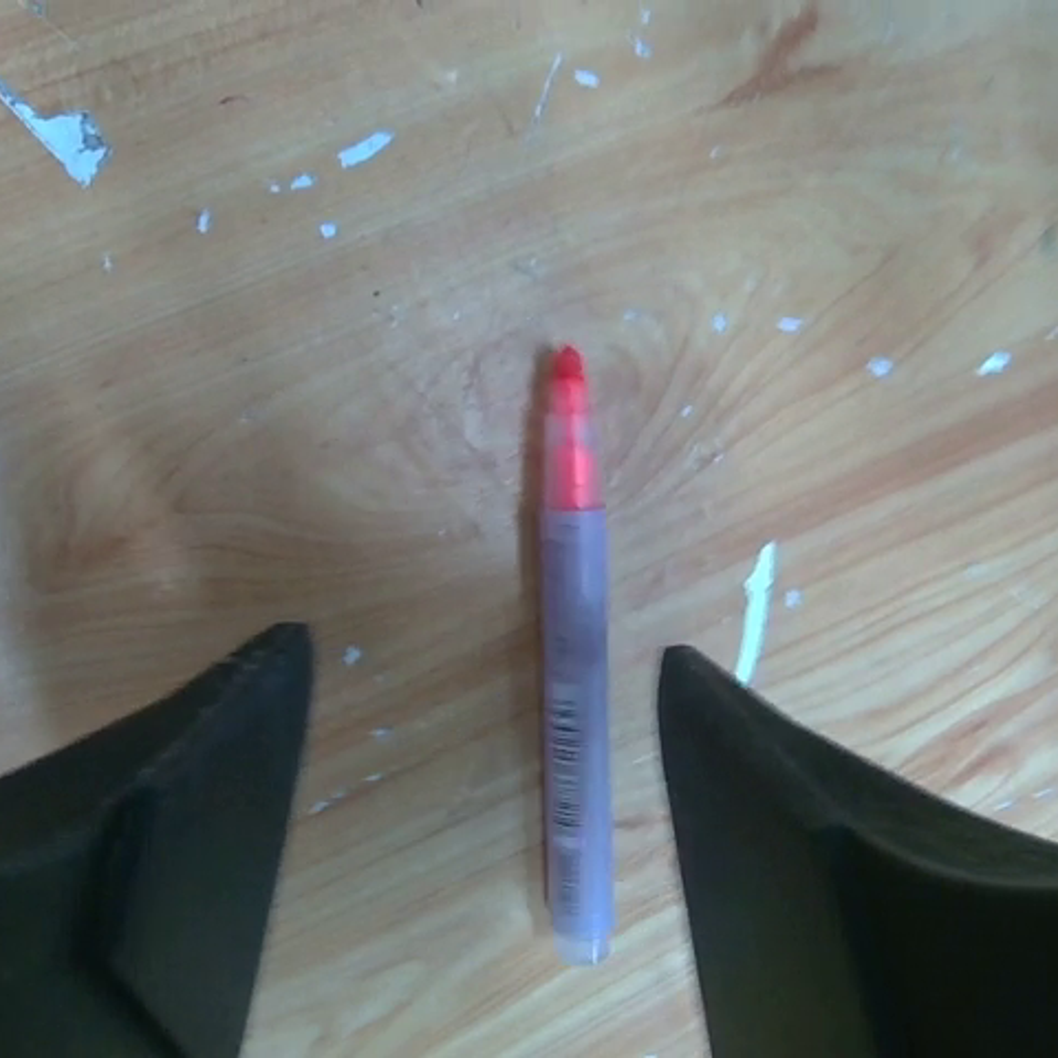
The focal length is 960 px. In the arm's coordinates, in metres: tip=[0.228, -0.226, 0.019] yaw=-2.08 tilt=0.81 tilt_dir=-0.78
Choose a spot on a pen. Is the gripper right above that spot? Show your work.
Pen: at (578, 803)
Going straight down, the gripper lands at: (460, 643)
Offset right in the picture ≈ 0.020 m
Offset up in the picture ≈ -0.028 m
Picture right, in the arm's axes = (cos(yaw), sin(yaw)) = (cos(-2.08), sin(-2.08)) = (-0.487, -0.873)
Picture up, in the arm's axes = (-sin(yaw), cos(yaw)) = (0.873, -0.487)
Move = offset right * picture right + offset up * picture up = 0.020 * (-0.487, -0.873) + (-0.028) * (0.873, -0.487) = (-0.034, -0.004) m
Target = tip + move = (0.228, -0.226) + (-0.034, -0.004) = (0.194, -0.230) m
Distance to move = sqrt((-0.034)^2 + (-0.004)^2) = 0.034 m
Lined up (within 0.02 m)? 0.034 >= 0.02, so no
